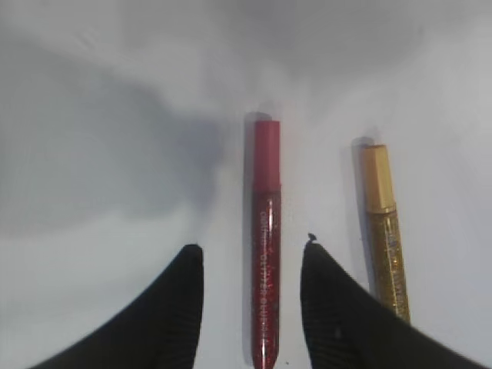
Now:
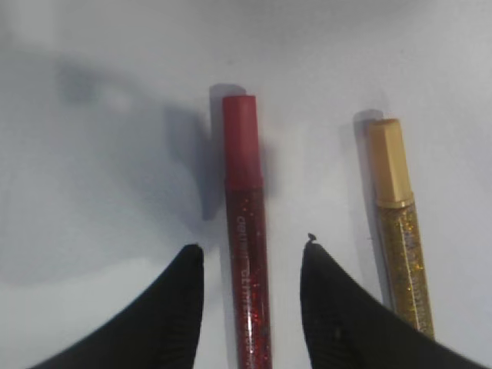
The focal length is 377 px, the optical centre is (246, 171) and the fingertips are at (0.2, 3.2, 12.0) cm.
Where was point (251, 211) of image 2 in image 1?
[271, 208]
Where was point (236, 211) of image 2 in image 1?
[260, 207]
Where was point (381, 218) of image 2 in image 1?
[370, 221]
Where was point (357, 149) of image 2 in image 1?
[353, 166]
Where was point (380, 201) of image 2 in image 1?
[370, 207]
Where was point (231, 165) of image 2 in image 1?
[259, 173]
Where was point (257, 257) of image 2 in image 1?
[274, 245]
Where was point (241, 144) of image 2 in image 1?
[268, 156]
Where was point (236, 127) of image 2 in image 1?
[264, 144]
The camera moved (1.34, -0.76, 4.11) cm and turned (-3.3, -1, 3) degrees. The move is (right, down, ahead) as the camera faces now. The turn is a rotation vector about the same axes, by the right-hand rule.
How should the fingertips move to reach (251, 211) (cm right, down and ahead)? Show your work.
In image 1: (271, 208)
Lens distortion: small
With the camera's turn undone = (271, 208) rotated by (3.3, 1, -3) degrees = (279, 185)
Parallax in x = 279 − 251 = 28 px
Pixels from centre = 279 − 246 = 33 px
Depth = (focal length × move right − pixels from centre × move ahead) ÷ parallax = (377 × 1.34 − 33 × 4.11) ÷ 28 = (505.18 − 135.63) ÷ 28 = 369.55 ÷ 28 = 13.2 cm
Right of the camera = (x − centre x) × depth ÷ focal length = (251 − 246) × 13.2 ÷ 377 = 0.2 cm
Down from the camera = (y − centre y) × depth ÷ focal length = (211 − 171) × 13.2 ÷ 377 = 1.4 cm
Offset = (right, down, depth) − fingertips = (0.2, 1.4, 13.2) − (0.2, 3.2, 12.0) = (0.0, -1.8, 1.2) cm
Would the fingertips close on that exact spot? no
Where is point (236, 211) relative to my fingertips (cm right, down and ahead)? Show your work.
In image 1: (260, 207)
Lens distortion: small
With the camera's turn undone = (260, 207) rotated by (3.3, 1, -3) degrees = (268, 184)
Parallax in x = 268 − 236 = 32 px
Pixels from centre = 268 − 246 = 22 px
Depth = (focal length × move right − pixels from centre × move ahead) ÷ parallax = (377 × 1.34 − 22 × 4.11) ÷ 32 = (505.18 − 90.42) ÷ 32 = 414.76 ÷ 32 = 13.0 cm
Right of the camera = (x − centre x) × depth ÷ focal length = (236 − 246) × 13.0 ÷ 377 = -0.3 cm
Down from the camera = (y − centre y) × depth ÷ focal length = (211 − 171) × 13.0 ÷ 377 = 1.4 cm
Offset = (right, down, depth) − fingertips = (-0.3, 1.4, 13.0) − (0.2, 3.2, 12.0) = (-0.5, -1.8, 1.0) cm
Would the fingertips close on that exact spot? no
